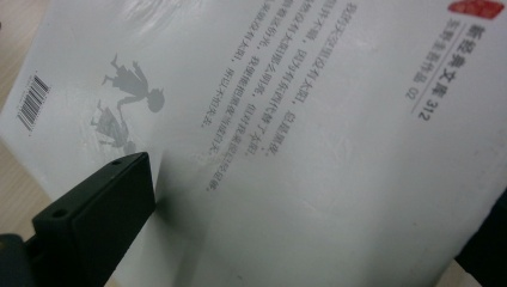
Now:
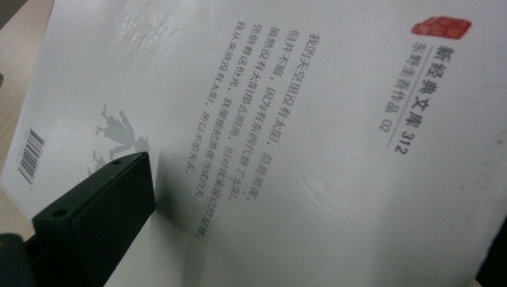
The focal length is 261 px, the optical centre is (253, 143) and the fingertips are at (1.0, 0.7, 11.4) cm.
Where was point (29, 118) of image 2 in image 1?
[35, 64]
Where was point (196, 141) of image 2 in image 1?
[217, 96]
